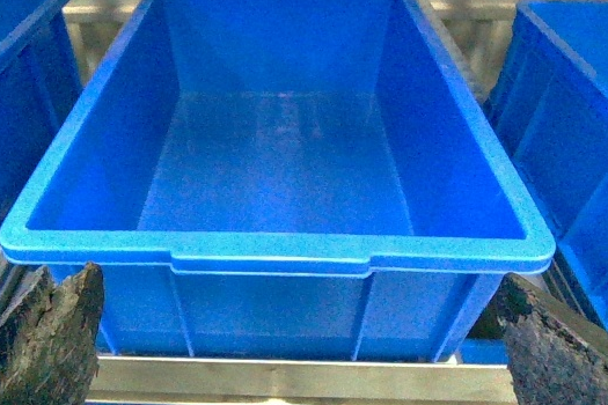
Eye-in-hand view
The approach-axis offset between the TCP and the metal strip seen at [446, 395] is 15.9 centimeters.
In the eye-in-hand camera, the up/down gap between the gripper's aim and the metal strip seen at [446, 395] is 26.7 centimeters down.
With respect to the gripper tips, the lateral displacement of the metal strip seen at [446, 395] is 14.0 centimeters to the right.
